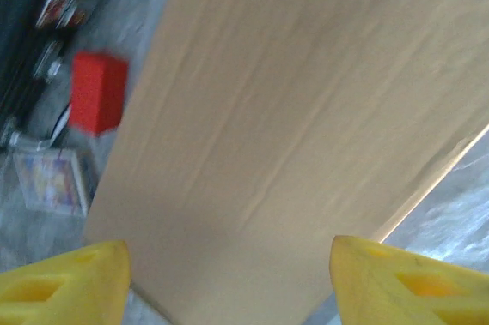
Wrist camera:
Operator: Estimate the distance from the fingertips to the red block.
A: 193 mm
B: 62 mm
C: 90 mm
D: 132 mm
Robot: A: 193 mm
